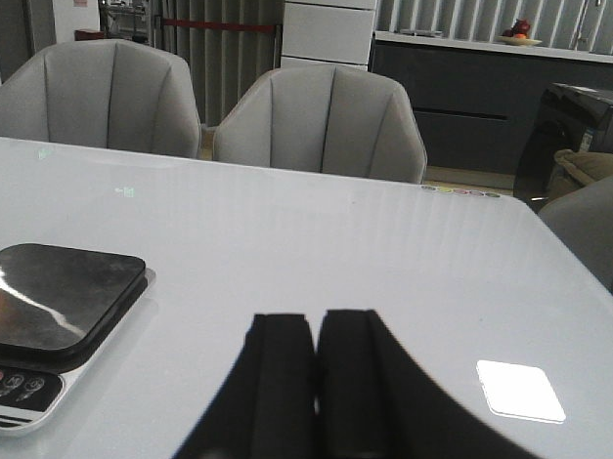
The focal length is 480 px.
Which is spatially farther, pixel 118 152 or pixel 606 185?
pixel 118 152

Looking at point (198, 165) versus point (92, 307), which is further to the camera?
point (198, 165)

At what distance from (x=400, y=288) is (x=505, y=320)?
11.0 cm

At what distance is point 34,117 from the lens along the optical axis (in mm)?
1126

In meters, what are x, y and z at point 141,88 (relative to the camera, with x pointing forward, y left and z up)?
(1.152, 0.397, 0.339)

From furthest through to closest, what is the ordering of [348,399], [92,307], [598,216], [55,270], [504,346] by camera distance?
[598,216] > [504,346] > [55,270] > [92,307] > [348,399]

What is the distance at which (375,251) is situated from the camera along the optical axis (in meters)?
0.616

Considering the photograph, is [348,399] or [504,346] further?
[504,346]

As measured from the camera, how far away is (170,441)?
0.323 metres

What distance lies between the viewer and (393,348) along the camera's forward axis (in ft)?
0.331

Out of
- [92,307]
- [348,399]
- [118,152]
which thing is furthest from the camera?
[118,152]

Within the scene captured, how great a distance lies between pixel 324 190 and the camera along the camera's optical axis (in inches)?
31.75

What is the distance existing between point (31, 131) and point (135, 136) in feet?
0.751

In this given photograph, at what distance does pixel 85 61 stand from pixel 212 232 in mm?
794

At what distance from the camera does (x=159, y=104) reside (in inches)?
44.53

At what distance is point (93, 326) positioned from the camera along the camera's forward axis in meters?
0.362

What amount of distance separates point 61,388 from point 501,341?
375mm

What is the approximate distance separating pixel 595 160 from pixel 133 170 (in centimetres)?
142.1

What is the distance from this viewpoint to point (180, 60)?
3.855 feet

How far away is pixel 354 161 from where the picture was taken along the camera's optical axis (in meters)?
1.144

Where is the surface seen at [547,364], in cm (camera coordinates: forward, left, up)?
(43.9, -21.5, -12.1)

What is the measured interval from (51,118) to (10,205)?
0.601 metres

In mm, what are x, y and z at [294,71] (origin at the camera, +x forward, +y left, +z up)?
(1164, 29, 384)
